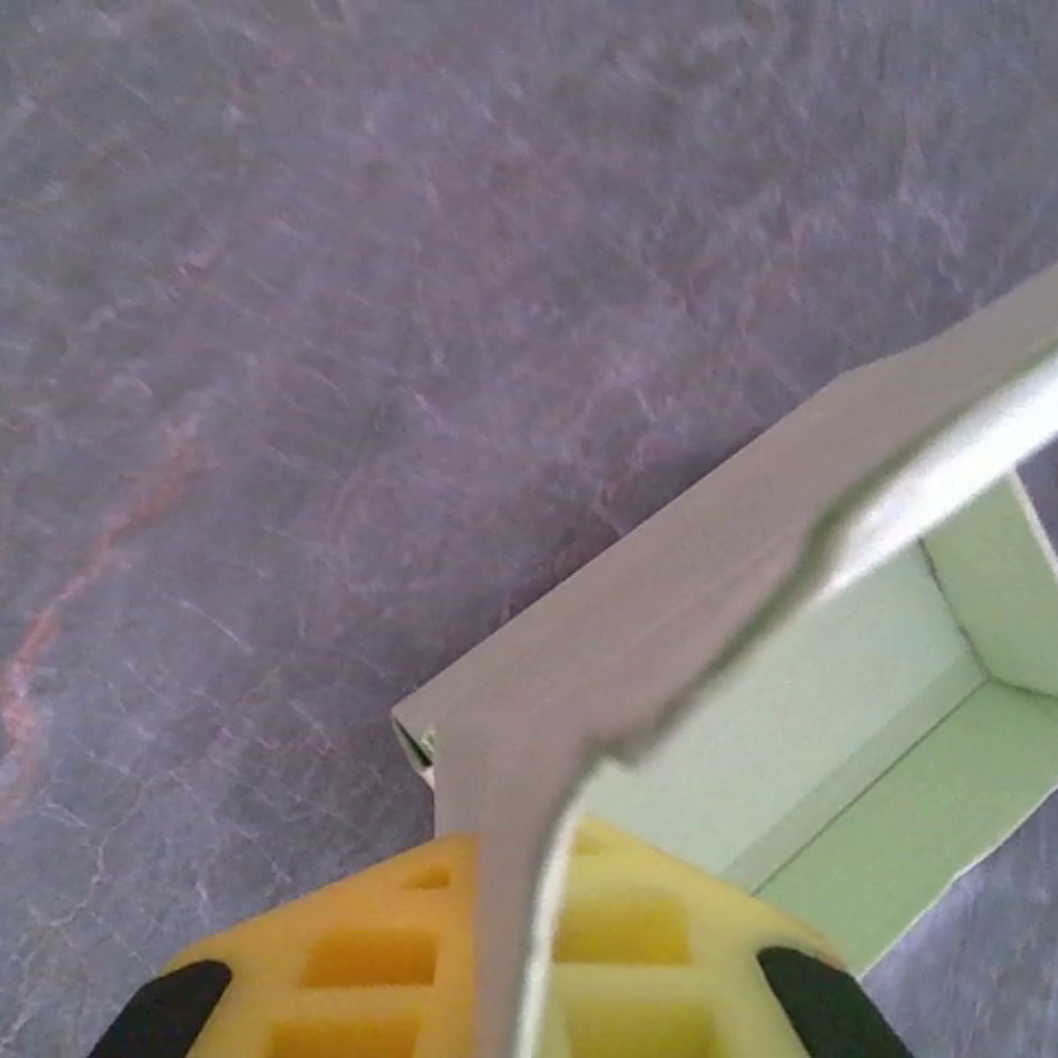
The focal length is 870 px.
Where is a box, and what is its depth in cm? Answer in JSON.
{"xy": [832, 671], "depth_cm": 22.8}
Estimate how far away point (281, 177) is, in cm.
24.2
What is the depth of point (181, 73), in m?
0.242
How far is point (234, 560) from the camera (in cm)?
22.3
